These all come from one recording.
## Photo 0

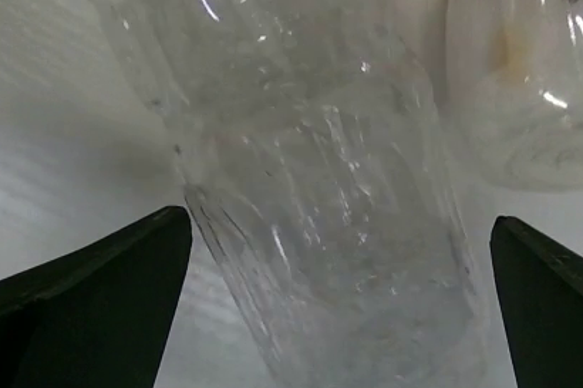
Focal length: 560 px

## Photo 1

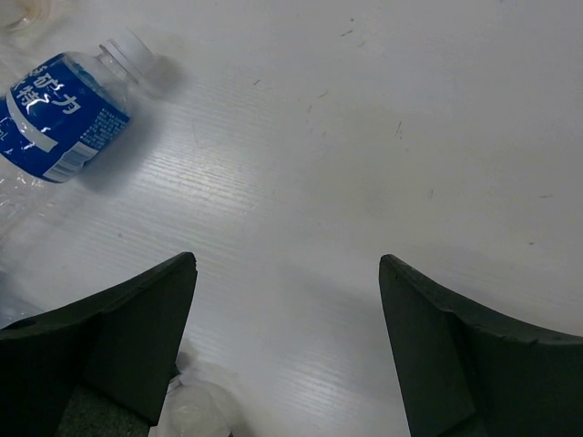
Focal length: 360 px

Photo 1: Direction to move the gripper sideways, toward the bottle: left.
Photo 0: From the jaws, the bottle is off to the right as seen in the photo.
